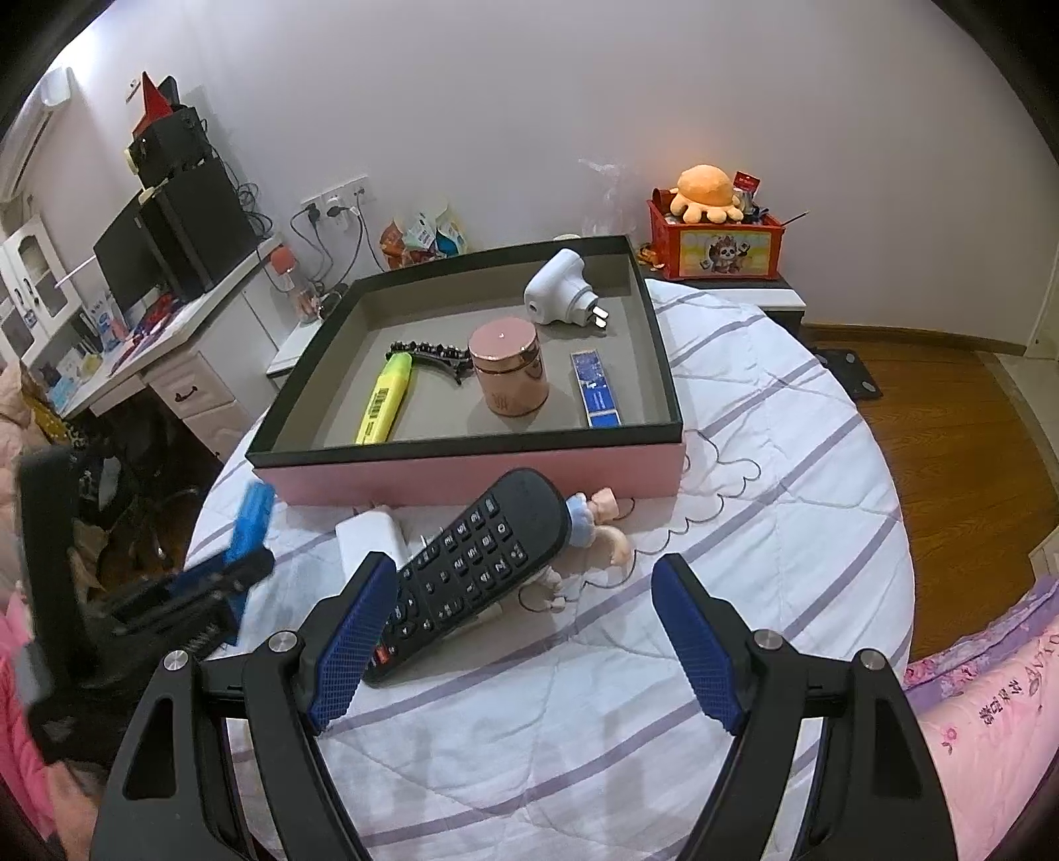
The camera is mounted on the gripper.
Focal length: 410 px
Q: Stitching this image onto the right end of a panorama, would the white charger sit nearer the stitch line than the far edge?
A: yes
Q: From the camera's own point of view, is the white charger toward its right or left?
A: left
